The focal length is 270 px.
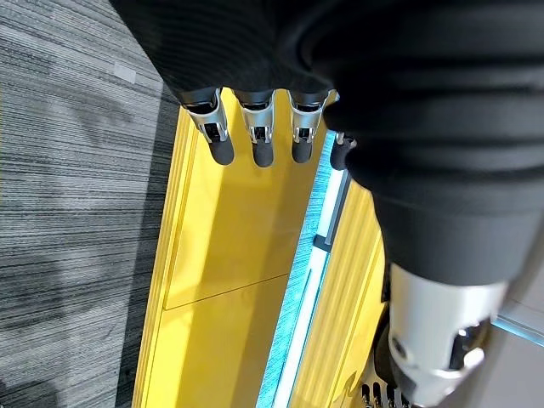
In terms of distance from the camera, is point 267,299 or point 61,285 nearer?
point 61,285

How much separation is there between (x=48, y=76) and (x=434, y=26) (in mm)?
578

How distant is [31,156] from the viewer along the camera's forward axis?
16.73 inches

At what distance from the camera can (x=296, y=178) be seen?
711 mm

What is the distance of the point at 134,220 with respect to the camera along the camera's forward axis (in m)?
0.582

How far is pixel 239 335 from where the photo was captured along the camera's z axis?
2.174 ft

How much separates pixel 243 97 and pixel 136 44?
53.9 cm

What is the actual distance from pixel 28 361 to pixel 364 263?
2.015 ft

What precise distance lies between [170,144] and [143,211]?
0.533ft

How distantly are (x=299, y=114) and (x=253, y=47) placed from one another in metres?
0.082

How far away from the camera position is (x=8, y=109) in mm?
390

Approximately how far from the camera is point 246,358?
2.358 feet

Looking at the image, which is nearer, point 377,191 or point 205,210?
point 377,191

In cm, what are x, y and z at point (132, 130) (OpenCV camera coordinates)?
(-29.4, -18.0, 54.0)

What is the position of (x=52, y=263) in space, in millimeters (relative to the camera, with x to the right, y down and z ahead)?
(-402, 78, 476)

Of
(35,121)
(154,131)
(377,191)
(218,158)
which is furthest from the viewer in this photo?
(154,131)

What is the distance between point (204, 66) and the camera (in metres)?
0.081

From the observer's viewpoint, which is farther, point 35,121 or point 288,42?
point 35,121

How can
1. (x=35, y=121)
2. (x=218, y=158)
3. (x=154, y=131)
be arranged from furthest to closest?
1. (x=154, y=131)
2. (x=35, y=121)
3. (x=218, y=158)

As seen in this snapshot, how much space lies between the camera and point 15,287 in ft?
1.445

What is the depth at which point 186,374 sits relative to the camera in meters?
0.546

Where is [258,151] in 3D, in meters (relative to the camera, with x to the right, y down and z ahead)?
(-0.013, -0.047, 0.184)

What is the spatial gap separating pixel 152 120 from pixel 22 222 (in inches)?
11.60
